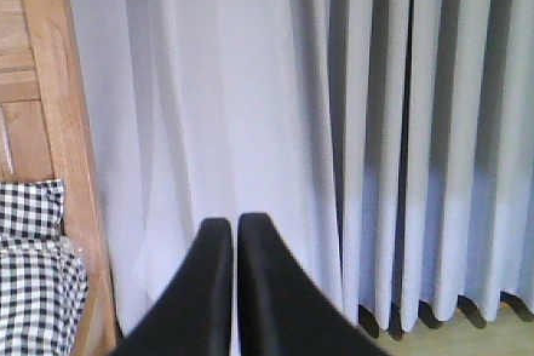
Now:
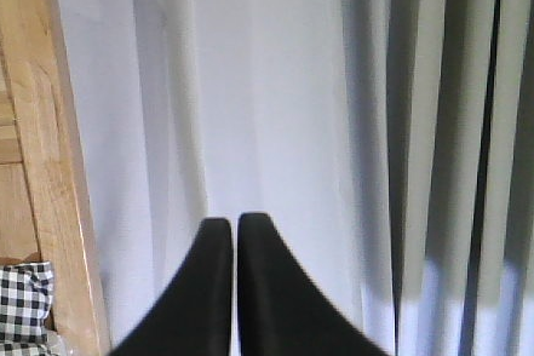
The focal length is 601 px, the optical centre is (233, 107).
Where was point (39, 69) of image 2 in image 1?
[53, 25]
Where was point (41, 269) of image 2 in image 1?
[54, 185]
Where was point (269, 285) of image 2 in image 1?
on the gripper
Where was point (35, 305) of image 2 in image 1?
[50, 212]
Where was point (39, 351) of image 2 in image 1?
[54, 244]
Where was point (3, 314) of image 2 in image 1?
[25, 217]
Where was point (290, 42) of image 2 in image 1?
[248, 8]
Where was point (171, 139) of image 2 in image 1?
[155, 86]
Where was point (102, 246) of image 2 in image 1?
[100, 173]
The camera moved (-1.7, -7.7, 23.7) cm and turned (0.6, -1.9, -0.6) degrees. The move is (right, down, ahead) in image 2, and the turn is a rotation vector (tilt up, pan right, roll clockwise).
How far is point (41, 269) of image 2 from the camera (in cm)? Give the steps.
Match in image 1: (54, 185)
Lens distortion: small
With the camera's turn undone = (54, 185) rotated by (-0.6, 1.9, 0.6) degrees = (74, 189)
Shift in y = 189 - 269 = -80 px
Pixels from centre = 189 - 107 = 82 px
Depth = (focal length * move down - pixels from centre * move ahead) / shift = (601 * (-7.7) - 82 * 23.7) / (-80) = (-4627.7 - 1943.4) / (-80) = -6571.1 / (-80) = 82.1 cm
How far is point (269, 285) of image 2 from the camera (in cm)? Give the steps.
Match in image 1: it moves with the camera, so can't triangulate
Estimated depth ≈ 9.0 cm
